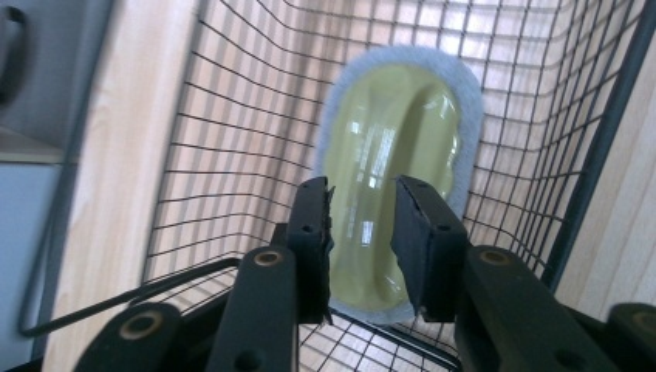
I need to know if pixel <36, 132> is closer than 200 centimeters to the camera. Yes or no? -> yes
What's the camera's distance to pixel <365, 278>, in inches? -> 5.8
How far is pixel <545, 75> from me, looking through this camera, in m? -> 0.159
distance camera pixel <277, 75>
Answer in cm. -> 21.1
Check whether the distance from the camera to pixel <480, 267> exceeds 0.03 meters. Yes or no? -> yes
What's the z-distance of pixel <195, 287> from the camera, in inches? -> 9.6
